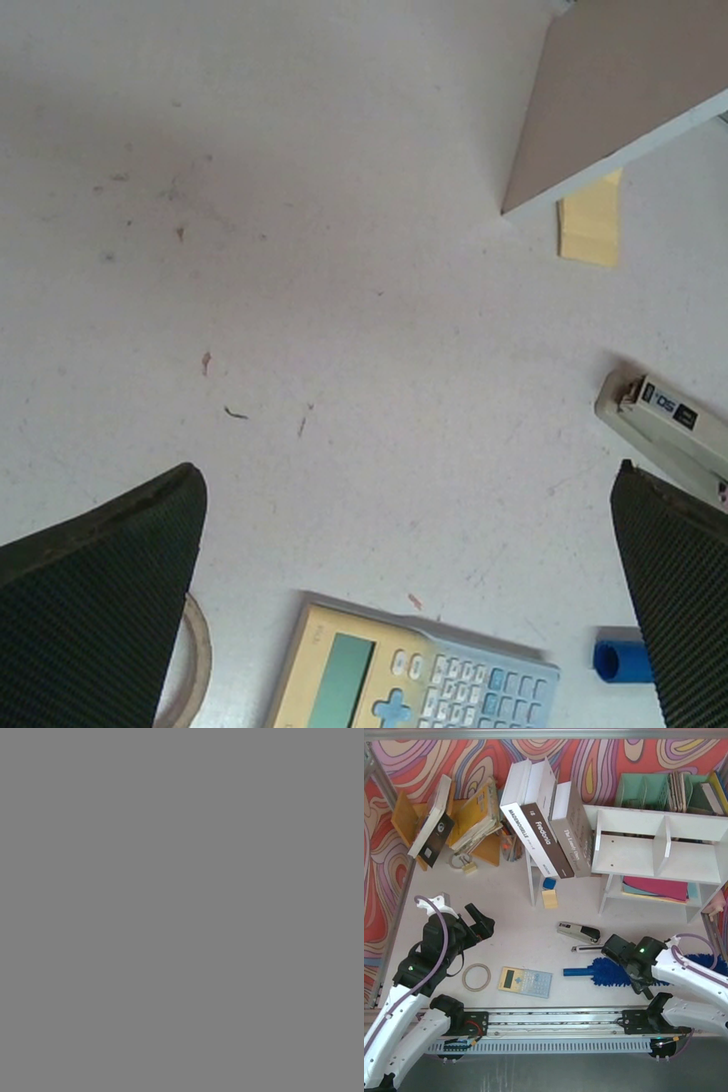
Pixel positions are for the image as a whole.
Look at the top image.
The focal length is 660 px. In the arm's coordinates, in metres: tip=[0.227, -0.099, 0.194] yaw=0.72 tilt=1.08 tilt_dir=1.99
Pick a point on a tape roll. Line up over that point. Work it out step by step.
Tape roll: pixel (194, 670)
Going straight down, the gripper lands at: (220, 480)
Gap right in the picture: about -0.009 m
Gap up in the picture: about -0.085 m
Picture right, in the arm's axes = (cos(yaw), sin(yaw)) = (cos(0.72), sin(0.72)) = (0.752, 0.659)
Picture up, in the arm's axes = (-sin(yaw), cos(yaw)) = (-0.659, 0.752)
Move = gap right * picture right + gap up * picture up = -0.009 * (0.752, 0.659) + (-0.085) * (-0.659, 0.752) = (0.049, -0.070) m
Target = tip + move = (0.227, -0.099) + (0.049, -0.070) = (0.276, -0.169) m
Distance to move = sqrt(0.049^2 + (-0.070)^2) = 0.085 m
Lined up before moving (within 0.02 m)? 0.085 >= 0.02, so no
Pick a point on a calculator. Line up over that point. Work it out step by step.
Calculator: pixel (415, 720)
Going straight down, the gripper lands at: (220, 480)
Gap right in the picture: about 0.097 m
Gap up in the picture: about -0.121 m
Picture right, in the arm's axes = (cos(yaw), sin(yaw)) = (cos(0.72), sin(0.72)) = (0.752, 0.659)
Picture up, in the arm's axes = (-sin(yaw), cos(yaw)) = (-0.659, 0.752)
Move = gap right * picture right + gap up * picture up = 0.097 * (0.752, 0.659) + (-0.121) * (-0.659, 0.752) = (0.153, -0.027) m
Target = tip + move = (0.227, -0.099) + (0.153, -0.027) = (0.380, -0.126) m
Distance to move = sqrt(0.153^2 + (-0.027)^2) = 0.155 m
Lined up before moving (within 0.02 m)? 0.155 >= 0.02, so no
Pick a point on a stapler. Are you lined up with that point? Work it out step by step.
Stapler: pixel (698, 441)
Going straight down, the gripper lands at: (220, 480)
Gap right in the picture: about 0.281 m
Gap up in the picture: about 0.023 m
Picture right, in the arm's axes = (cos(yaw), sin(yaw)) = (cos(0.72), sin(0.72)) = (0.752, 0.659)
Picture up, in the arm's axes = (-sin(yaw), cos(yaw)) = (-0.659, 0.752)
Move = gap right * picture right + gap up * picture up = 0.281 * (0.752, 0.659) + 0.023 * (-0.659, 0.752) = (0.196, 0.202) m
Target = tip + move = (0.227, -0.099) + (0.196, 0.202) = (0.423, 0.103) m
Distance to move = sqrt(0.196^2 + 0.202^2) = 0.281 m
Lined up (within 0.02 m)? 0.281 >= 0.02, so no
